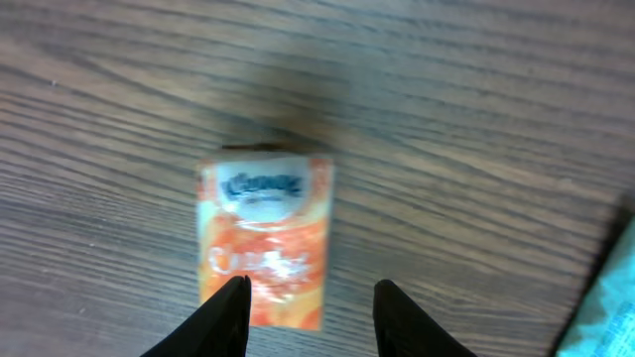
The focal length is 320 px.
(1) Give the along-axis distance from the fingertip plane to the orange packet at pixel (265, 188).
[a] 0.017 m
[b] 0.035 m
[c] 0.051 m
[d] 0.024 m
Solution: [b] 0.035 m
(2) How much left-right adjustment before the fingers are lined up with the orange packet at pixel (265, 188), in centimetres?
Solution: 1.8 cm to the left.
